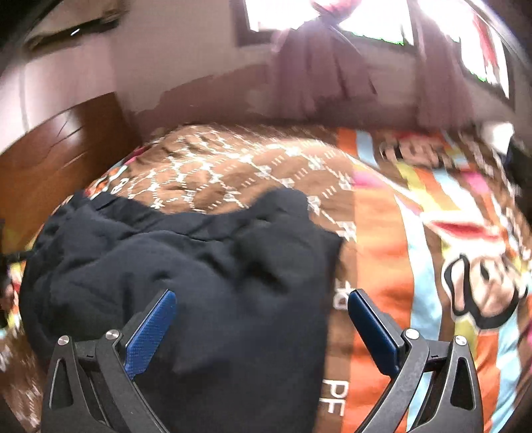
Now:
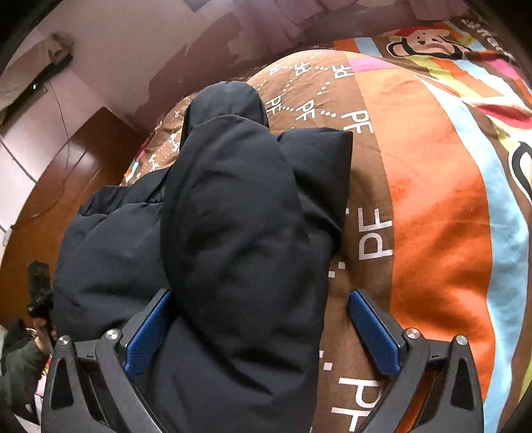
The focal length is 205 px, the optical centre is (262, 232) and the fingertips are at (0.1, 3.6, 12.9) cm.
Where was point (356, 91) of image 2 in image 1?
[352, 204]
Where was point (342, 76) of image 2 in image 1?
[346, 189]
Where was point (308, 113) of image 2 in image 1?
[312, 205]
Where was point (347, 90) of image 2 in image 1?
[345, 201]
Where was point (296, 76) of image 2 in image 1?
[309, 168]
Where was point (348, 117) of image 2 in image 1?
[341, 224]
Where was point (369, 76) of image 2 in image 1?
[364, 194]
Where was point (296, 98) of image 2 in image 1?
[305, 188]
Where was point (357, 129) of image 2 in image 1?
[346, 237]
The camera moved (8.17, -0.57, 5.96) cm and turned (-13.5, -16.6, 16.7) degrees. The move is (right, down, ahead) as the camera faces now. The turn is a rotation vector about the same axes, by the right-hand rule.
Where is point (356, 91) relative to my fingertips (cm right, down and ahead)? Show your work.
Match in image 1: (352, 204)
Lens distortion: too large to triangulate
Depth by eye ≈ 15.1 cm
Right of the camera ≈ 9.3 cm
Down from the camera ≈ -14.0 cm
From the fingertips = (right, down, depth) − fingertips = (9.3, -14.0, 15.1) − (0.1, 3.6, 12.9) = (9.2, -17.6, 2.2) cm
Between the fingers? no
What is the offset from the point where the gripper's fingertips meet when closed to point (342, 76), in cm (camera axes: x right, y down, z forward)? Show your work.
Match in image 1: (346, 189)
Lens distortion: too large to triangulate
Depth by eye ≈ 16.7 cm
Right of the camera ≈ 9.0 cm
Down from the camera ≈ -17.5 cm
From the fingertips = (right, down, depth) − fingertips = (9.0, -17.5, 16.7) − (0.1, 3.6, 12.9) = (8.9, -21.1, 3.8) cm
Between the fingers? no
